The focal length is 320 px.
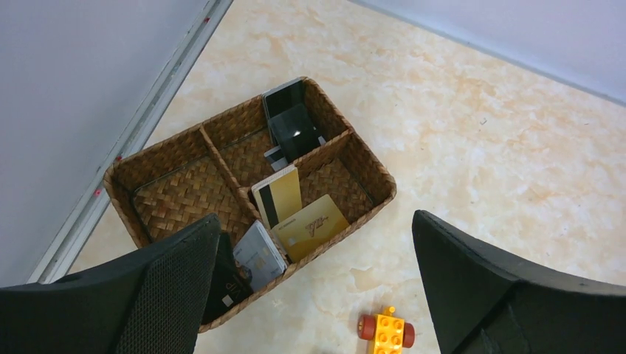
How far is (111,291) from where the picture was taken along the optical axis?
6.9cm

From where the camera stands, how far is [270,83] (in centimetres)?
48.3

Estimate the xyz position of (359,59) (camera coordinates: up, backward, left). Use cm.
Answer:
(19.6, -52.9, -6.8)

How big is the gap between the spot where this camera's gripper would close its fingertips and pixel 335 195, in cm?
28.3

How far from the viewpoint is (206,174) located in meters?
0.412

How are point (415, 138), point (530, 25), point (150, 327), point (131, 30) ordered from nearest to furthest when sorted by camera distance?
point (150, 327), point (131, 30), point (415, 138), point (530, 25)

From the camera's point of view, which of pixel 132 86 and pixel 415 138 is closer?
pixel 132 86

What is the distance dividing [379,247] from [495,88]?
0.368m

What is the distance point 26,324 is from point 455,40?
0.681m

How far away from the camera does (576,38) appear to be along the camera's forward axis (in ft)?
1.772

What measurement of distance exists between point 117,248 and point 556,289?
419mm

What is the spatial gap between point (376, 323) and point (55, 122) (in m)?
0.407

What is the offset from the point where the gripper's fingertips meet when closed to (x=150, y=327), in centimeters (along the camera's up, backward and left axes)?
(-2.1, 6.5, 4.5)

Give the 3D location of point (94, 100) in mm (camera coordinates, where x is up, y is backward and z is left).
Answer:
(89, -368, 262)

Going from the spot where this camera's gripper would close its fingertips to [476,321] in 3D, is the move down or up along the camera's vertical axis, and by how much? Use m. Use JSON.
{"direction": "down", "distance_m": 0.022}

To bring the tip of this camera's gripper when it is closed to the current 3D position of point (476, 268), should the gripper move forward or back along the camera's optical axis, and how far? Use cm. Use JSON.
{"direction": "back", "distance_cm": 6.0}

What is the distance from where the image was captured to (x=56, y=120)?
1.084ft

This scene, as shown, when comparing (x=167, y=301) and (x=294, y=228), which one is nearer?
(x=167, y=301)

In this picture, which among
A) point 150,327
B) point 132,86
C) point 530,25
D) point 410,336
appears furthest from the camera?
point 530,25

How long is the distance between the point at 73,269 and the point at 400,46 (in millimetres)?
572

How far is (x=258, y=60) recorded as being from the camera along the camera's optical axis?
495 mm

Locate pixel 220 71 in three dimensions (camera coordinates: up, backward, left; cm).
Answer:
(15.8, -47.6, 14.7)

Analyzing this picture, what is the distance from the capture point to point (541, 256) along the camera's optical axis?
45.3 centimetres

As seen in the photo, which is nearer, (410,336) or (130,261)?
(130,261)

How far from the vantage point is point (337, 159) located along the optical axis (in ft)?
1.474

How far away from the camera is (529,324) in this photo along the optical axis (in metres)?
0.067

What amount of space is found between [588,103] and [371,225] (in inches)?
19.66
